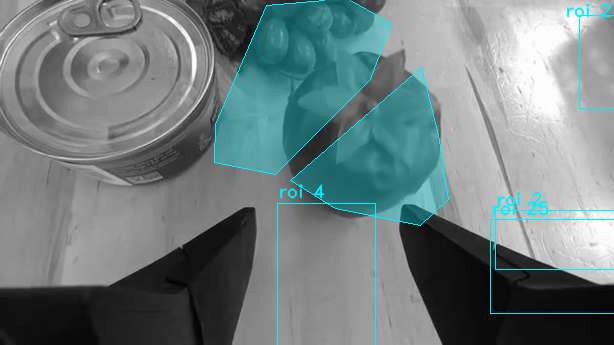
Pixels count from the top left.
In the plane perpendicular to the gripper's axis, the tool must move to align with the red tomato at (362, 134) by 0.9 cm to the right and 3.0 cm up.
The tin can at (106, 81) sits 10.8 cm from the gripper's fingertips.
